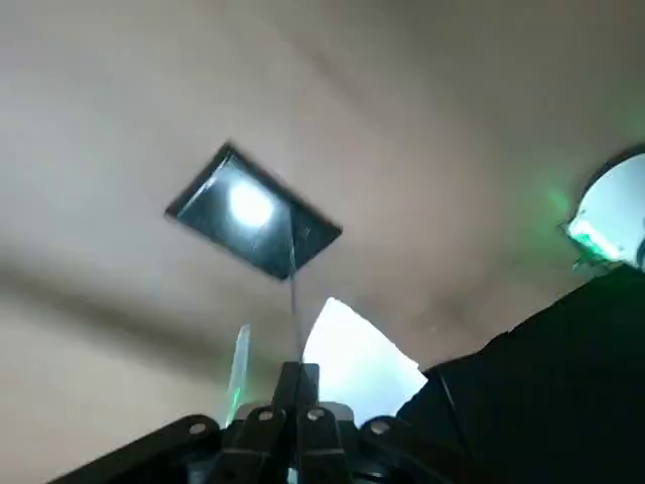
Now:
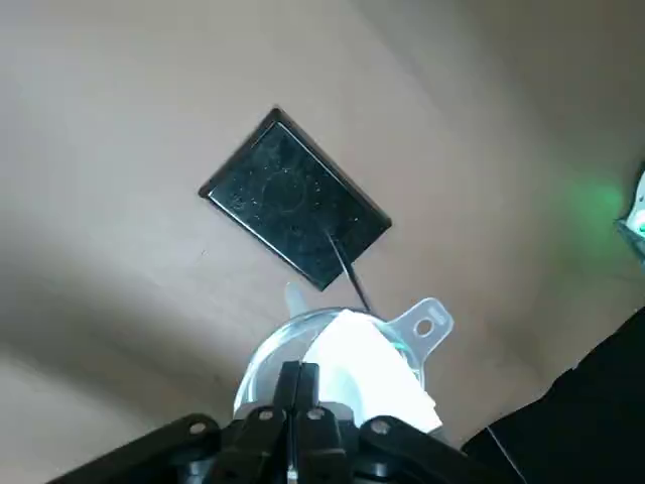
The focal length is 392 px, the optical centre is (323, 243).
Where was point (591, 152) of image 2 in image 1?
[541, 169]
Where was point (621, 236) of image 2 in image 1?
[563, 237]
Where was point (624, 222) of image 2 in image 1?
[567, 226]
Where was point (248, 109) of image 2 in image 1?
[204, 142]
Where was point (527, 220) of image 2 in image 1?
[473, 224]
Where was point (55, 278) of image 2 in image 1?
[54, 273]
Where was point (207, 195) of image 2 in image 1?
[174, 215]
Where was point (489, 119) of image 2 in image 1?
[440, 143]
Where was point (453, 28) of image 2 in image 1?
[405, 64]
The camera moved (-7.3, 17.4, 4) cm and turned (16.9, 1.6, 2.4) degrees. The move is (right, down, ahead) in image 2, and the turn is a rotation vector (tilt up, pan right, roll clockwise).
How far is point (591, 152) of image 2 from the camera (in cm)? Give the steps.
Match in image 1: (541, 169)
Lens distortion: small
Corrected for the turn = (541, 169) rotated by (-16.9, -1.6, -2.4) degrees = (523, 277)
Disparity in y = 277 - 152 = 125 px
Pixels from centre = 277 - 243 = 34 px
Depth = (focal length × move down - pixels from centre × move ahead) / disparity = (392 × 17.4 - 34 × 4) / 125 = (6820.8 - 136) / 125 = 6684.8 / 125 = 53.5 cm
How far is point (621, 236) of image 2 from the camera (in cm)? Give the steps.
Match in image 1: (563, 237)
Lens distortion: small
Corrected for the turn = (563, 237) rotated by (-16.9, -1.6, -2.4) degrees = (558, 344)
Disparity in y = 344 - 236 = 108 px
Pixels from centre = 344 - 243 = 101 px
Depth = (focal length × move down - pixels from centre × move ahead) / disparity = (392 × 17.4 - 101 × 4) / 108 = (6820.8 - 404) / 108 = 6416.8 / 108 = 59.4 cm
